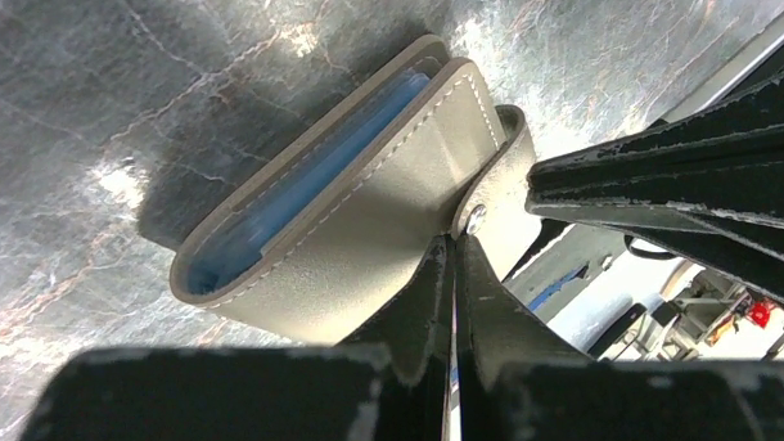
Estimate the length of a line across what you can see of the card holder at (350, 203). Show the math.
Actual span ~ 7.0 cm
Edges: (230, 317), (487, 91)
Span in the image = sqrt((487 - 230)**2 + (317 - 91)**2) = 342 px
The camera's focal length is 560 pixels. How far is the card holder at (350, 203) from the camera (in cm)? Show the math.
Depth = focal length * actual span / span in the image = 560 * 7.0 / 342 = 11.5 cm
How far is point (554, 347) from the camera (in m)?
0.08
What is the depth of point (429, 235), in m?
0.14
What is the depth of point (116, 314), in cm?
11.6
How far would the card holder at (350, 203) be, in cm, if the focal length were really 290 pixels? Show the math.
Depth = focal length * actual span / span in the image = 290 * 7.0 / 342 = 5.9 cm
